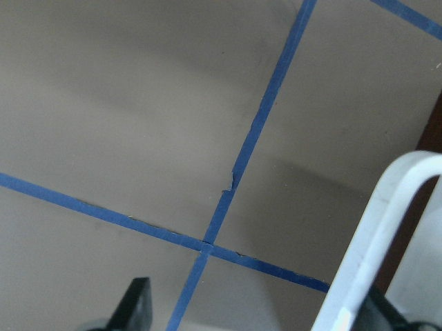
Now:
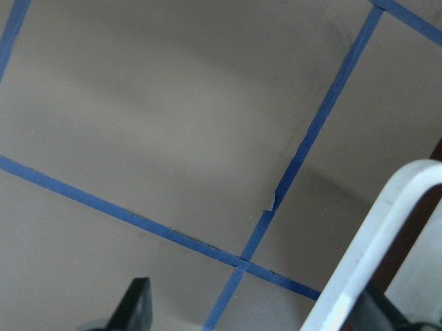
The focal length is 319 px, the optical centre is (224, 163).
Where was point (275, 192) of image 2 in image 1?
[233, 171]
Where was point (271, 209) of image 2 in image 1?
[230, 189]
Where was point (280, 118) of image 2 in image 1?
[230, 95]
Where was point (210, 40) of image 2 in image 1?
[150, 17]
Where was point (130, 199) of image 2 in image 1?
[82, 189]
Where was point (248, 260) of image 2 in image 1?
[211, 243]
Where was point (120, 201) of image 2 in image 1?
[72, 191]
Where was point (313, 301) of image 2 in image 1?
[283, 279]
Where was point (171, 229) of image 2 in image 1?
[128, 216]
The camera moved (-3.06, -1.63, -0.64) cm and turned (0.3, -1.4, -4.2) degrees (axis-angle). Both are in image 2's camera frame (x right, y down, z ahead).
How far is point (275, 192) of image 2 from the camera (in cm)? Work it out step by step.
Match in image 1: (233, 171)
Lens distortion: small
Corrected for the turn = (233, 171) rotated by (-0.3, 1.4, 4.2) degrees = (240, 174)
Disparity in x = 240 − 275 = -35 px
Pixels from centre = 240 − 224 = 16 px
Depth = (focal length × move right − pixels from centre × move ahead) / disparity = (319 × (-3.06) − 16 × (-0.64)) / (-35) = (-976.14 − (-10.24)) / (-35) = -965.9 / (-35) = 27.6 cm
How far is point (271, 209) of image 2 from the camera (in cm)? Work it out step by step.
Match in image 1: (230, 189)
Lens distortion: small
Corrected for the turn = (230, 189) rotated by (-0.3, 1.4, 4.2) degrees = (236, 191)
Disparity in x = 236 − 271 = -35 px
Pixels from centre = 236 − 224 = 12 px
Depth = (focal length × move right − pixels from centre × move ahead) / disparity = (319 × (-3.06) − 12 × (-0.64)) / (-35) = (-976.14 − (-7.68)) / (-35) = -968.46 / (-35) = 27.7 cm
